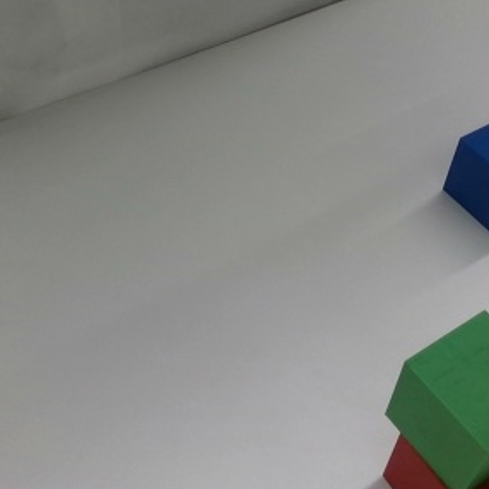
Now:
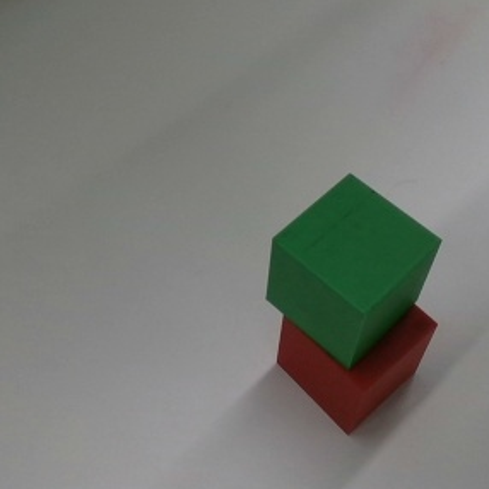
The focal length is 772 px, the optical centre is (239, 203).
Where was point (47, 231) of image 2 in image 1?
[181, 307]
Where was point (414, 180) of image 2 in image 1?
out of view
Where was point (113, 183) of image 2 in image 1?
[246, 272]
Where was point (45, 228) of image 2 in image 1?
[179, 304]
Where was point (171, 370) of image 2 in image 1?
[280, 461]
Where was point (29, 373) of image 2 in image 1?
[149, 439]
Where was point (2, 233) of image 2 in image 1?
[141, 302]
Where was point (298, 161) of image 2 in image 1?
[423, 278]
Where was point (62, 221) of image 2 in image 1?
[196, 300]
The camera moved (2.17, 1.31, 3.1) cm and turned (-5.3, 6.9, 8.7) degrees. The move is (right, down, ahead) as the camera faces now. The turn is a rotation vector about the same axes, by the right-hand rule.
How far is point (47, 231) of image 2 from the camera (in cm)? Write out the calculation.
Match in image 1: (181, 307)
Lens distortion: small
With the camera's turn undone = (181, 307) rotated by (5.3, -6.9, -8.7) degrees = (99, 251)
Parallax in x = 99 − 47 = 52 px
Pixels from centre = 99 − 239 = -140 px
Depth = (focal length × move right − pixels from centre × move ahead) ÷ parallax = (772 × 2.17 − (-140) × 3.1) ÷ 52 = (1675.24 − (-434)) ÷ 52 = 2109.24 ÷ 52 = 40.6 cm
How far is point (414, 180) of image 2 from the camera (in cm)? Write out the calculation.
Match in image 1: out of view, so can't triangulate
Estimated depth ≈ 42.6 cm
